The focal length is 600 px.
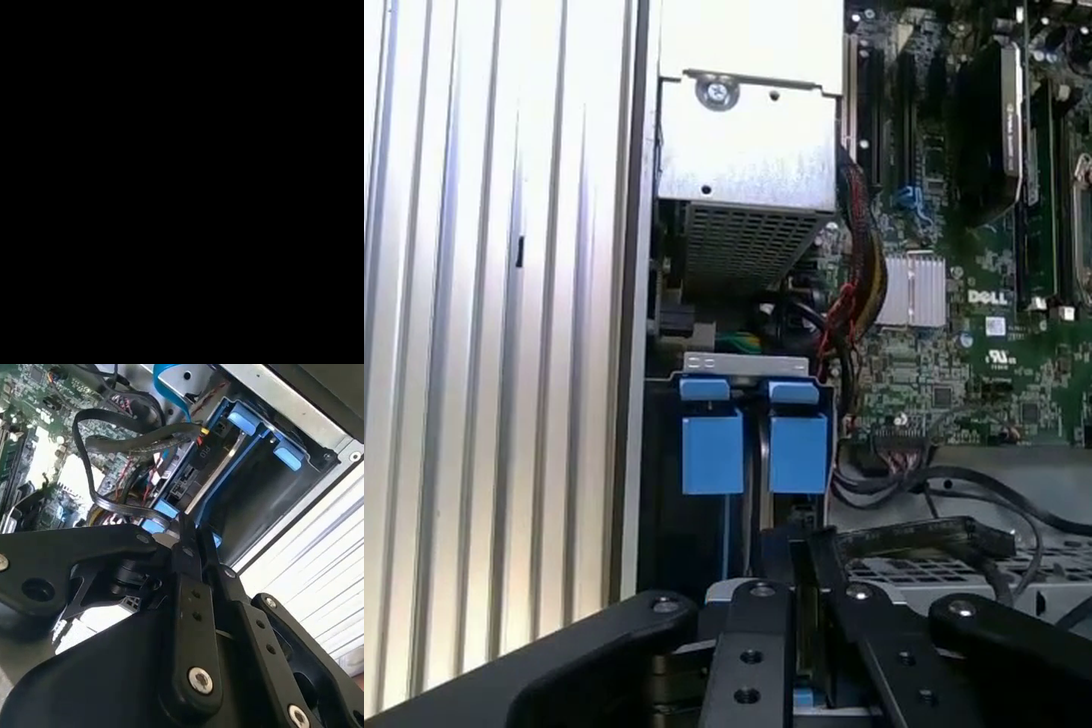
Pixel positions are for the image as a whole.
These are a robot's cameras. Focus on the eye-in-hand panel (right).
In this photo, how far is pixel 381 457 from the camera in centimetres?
33.9

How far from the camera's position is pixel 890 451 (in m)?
0.347

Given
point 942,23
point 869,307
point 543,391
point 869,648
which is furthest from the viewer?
point 942,23

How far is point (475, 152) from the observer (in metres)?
0.364

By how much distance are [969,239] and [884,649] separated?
33.3 centimetres

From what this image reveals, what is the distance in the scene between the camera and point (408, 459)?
1.118ft

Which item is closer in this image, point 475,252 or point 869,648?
point 869,648

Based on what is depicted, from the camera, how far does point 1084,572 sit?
0.291 metres

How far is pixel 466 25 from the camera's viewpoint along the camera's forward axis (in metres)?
0.370

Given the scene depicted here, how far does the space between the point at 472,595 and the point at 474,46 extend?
0.325 m

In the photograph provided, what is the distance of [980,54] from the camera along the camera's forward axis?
34.0 centimetres

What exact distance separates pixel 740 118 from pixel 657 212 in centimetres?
4.4

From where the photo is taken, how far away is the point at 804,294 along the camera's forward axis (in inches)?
13.36

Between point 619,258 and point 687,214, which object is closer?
point 687,214

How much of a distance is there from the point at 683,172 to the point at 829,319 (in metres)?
0.103

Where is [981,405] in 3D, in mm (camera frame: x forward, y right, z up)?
(361, 155, -26)

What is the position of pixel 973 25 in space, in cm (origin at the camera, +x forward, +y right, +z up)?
(37.9, 15.7, 21.8)
